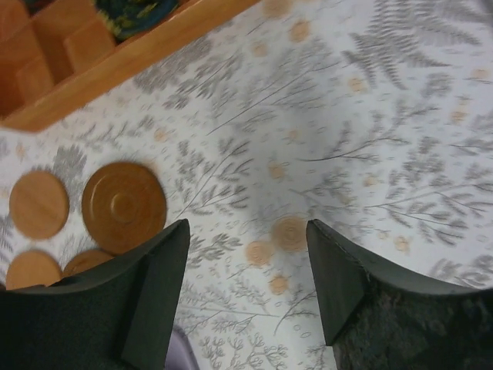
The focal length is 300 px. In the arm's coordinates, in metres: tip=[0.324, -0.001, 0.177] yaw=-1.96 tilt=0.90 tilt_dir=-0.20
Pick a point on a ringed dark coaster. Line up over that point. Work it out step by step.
Ringed dark coaster: pixel (124, 200)
Spot straight below the gripper: (288, 207)
Offset right in the picture ≈ -0.189 m
Offset up in the picture ≈ 0.007 m
Picture right, in the arm's axes = (cos(yaw), sin(yaw)) = (cos(-1.96), sin(-1.96)) = (-0.379, -0.925)
Picture up, in the arm's axes = (-sin(yaw), cos(yaw)) = (0.925, -0.379)
Move = offset right × picture right + offset up × picture up = -0.189 × (-0.379, -0.925) + 0.007 × (0.925, -0.379) = (0.078, 0.172) m
New position = tip + move = (0.324, -0.001) + (0.078, 0.172) = (0.402, 0.171) m
Length of the move = √(0.078² + 0.172²) = 0.189 m
Lined up before moving (within 0.02 m)? 0.189 ≥ 0.02, so no
